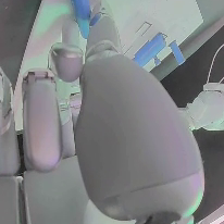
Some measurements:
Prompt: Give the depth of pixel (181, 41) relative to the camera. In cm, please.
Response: 33.7 cm.

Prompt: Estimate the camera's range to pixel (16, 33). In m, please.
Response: 0.101 m.

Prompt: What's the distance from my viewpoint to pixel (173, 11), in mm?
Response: 187 mm.

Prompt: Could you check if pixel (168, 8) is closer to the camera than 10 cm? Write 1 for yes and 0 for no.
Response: 0

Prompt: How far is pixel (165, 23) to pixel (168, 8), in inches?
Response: 1.3 in.

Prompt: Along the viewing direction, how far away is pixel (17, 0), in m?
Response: 0.078 m.

